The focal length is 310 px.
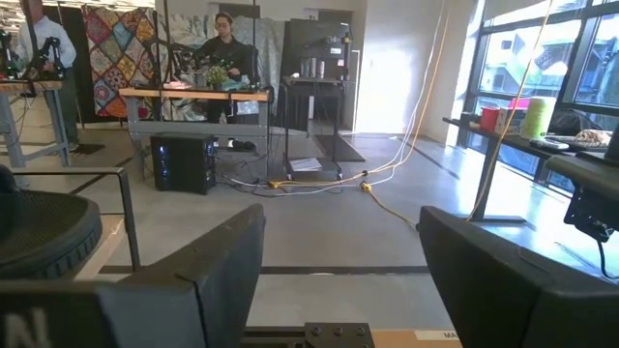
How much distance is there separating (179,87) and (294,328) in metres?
3.193

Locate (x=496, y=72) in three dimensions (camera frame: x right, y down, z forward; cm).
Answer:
(265.9, -144.2, 439.7)

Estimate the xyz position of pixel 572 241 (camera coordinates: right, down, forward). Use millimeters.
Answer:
(1926, 502, 2261)

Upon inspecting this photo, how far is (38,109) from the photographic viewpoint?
3910 millimetres

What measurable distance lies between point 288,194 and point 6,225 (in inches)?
110.26

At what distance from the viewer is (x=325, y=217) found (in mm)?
2551

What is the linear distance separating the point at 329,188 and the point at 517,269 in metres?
3.061

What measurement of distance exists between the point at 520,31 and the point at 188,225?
15.080ft

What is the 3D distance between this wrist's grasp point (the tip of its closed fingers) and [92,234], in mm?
134

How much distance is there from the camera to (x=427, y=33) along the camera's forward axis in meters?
5.119

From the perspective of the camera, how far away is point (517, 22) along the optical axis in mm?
4018

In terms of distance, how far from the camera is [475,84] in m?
4.805

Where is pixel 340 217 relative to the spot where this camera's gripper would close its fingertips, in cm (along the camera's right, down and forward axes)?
(24.1, 34.4, 245.4)

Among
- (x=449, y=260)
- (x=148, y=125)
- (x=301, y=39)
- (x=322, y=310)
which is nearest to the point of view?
(x=449, y=260)

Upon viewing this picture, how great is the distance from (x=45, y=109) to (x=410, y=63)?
535.8cm

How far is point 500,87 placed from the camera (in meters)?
4.323

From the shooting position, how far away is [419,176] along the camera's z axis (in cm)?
354.3

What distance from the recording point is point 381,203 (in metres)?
2.820

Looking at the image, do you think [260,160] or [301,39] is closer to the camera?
[301,39]

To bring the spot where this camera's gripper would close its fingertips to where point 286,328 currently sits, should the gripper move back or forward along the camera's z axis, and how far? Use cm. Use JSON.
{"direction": "forward", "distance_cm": 19.3}

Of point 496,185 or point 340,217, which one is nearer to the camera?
point 340,217

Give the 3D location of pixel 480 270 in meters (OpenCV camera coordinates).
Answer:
(0.039, 0.023, 0.072)

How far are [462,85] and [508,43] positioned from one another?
86.8cm

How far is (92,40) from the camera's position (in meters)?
4.692

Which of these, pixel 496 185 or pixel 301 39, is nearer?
pixel 301 39

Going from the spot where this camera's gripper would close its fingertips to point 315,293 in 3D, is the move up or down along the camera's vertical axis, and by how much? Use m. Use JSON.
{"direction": "down", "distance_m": 0.637}

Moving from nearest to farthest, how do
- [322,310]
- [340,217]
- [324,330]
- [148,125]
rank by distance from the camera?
1. [324,330]
2. [322,310]
3. [340,217]
4. [148,125]
